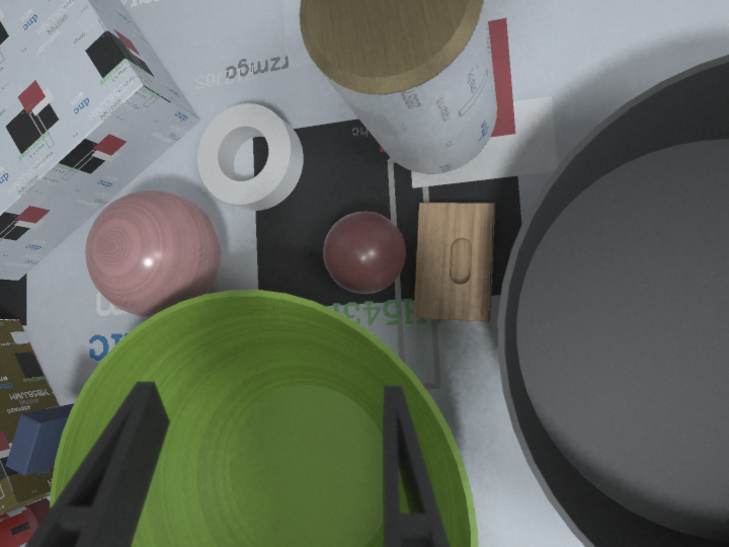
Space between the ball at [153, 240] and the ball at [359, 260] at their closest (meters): 0.060
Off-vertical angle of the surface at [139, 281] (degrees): 54
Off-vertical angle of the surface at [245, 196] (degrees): 90
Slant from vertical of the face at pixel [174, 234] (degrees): 40
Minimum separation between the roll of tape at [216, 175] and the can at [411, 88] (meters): 0.046
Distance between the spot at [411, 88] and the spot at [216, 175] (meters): 0.164
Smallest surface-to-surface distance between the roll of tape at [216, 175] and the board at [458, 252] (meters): 0.075
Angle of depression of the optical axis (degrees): 74
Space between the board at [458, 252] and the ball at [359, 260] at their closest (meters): 0.007
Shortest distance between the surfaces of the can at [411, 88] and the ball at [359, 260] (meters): 0.030
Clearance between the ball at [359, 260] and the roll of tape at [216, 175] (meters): 0.043
